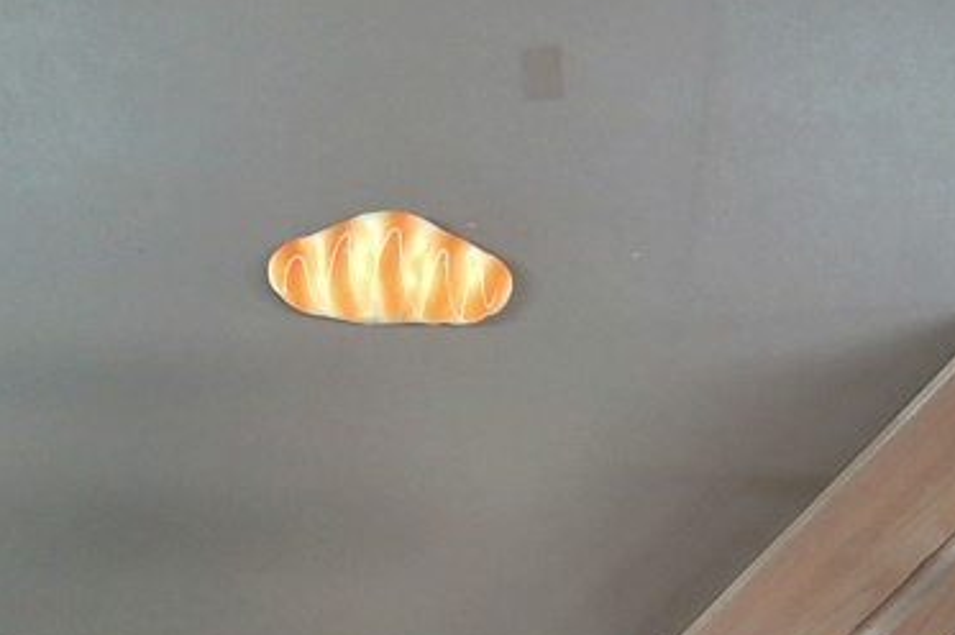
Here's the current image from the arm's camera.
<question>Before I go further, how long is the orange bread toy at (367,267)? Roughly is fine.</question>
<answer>I make the orange bread toy at (367,267) about 134 mm.</answer>
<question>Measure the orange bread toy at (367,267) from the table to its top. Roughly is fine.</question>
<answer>It stands 15 mm high.</answer>
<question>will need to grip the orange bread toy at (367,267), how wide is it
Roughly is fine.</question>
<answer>Close to 62 mm.</answer>
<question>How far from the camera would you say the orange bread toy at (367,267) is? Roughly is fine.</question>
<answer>Close to 566 mm.</answer>
